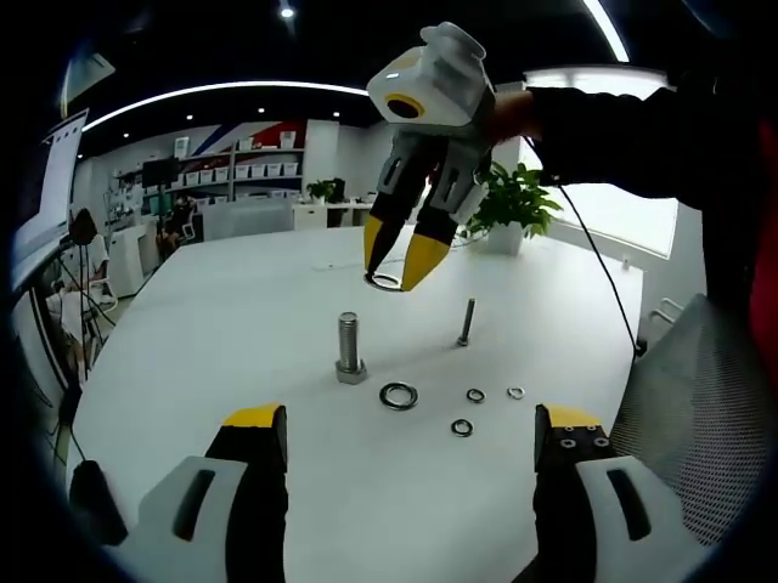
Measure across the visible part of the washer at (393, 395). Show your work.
Physical size ≈ 3.5 cm
Edges: (379, 395), (417, 395)
Apparent size = 417 − 379 = 38 px
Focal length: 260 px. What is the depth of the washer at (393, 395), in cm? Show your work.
Depth = focal length × physical size ÷ apparent size = 260 × 3.5 ÷ 38 = 23.9 cm
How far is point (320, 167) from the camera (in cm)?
526.1
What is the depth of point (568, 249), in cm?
129.5
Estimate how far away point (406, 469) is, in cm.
15.6
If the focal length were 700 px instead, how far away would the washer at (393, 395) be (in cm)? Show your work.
Depth = focal length × physical size ÷ apparent size = 700 × 3.5 ÷ 38 = 64.5 cm
